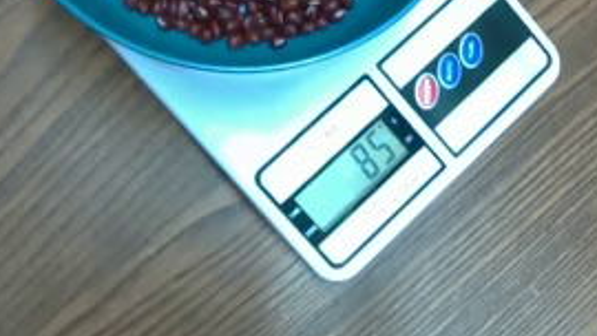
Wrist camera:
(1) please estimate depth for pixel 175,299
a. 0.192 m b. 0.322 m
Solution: b.
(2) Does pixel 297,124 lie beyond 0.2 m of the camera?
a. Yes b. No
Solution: a.
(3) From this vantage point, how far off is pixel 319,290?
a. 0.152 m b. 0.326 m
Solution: b.
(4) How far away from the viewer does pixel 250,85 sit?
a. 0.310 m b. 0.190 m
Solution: a.
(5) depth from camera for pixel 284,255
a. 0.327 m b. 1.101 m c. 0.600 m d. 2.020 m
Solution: a.
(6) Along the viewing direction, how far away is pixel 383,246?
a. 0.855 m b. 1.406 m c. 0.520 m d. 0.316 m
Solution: d.
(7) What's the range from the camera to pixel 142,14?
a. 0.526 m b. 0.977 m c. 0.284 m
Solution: c.
